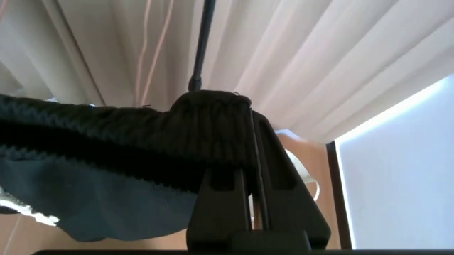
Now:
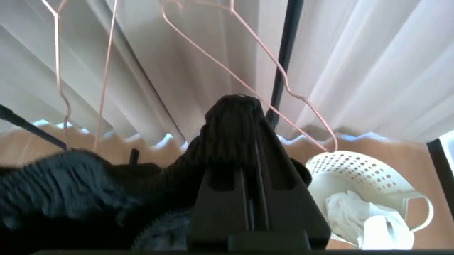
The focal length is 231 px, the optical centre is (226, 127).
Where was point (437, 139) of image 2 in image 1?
[333, 142]
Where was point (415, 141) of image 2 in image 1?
[318, 142]
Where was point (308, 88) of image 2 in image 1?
[237, 77]
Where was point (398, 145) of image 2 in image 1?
[306, 144]
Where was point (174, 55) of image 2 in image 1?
[106, 13]
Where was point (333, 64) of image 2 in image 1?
[260, 57]
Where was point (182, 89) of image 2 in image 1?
[112, 54]
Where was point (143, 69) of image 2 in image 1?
[67, 21]
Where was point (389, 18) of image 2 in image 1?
[306, 25]
